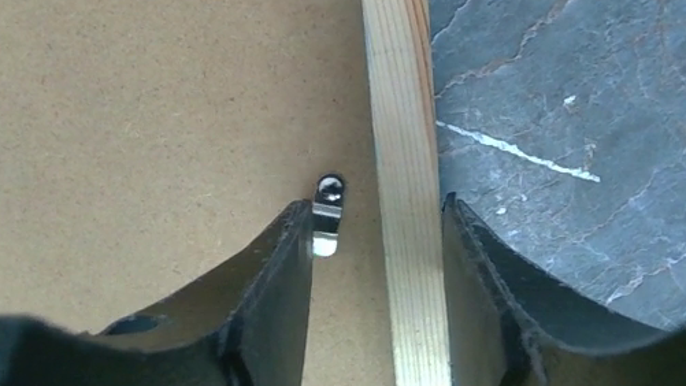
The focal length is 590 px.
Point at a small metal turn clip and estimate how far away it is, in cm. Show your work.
Pixel: (329, 190)
Endpoints: (321, 257), (331, 174)
Size in the image = sqrt((331 - 321)**2 + (257 - 174)**2) = 84 px
Physical size ~ 2.3 cm
Distance from the camera = focal length * physical size / size in the image = 590 * 2.3 / 84 = 16.2 cm
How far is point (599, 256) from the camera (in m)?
0.167
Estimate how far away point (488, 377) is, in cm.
8.4
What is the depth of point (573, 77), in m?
0.157
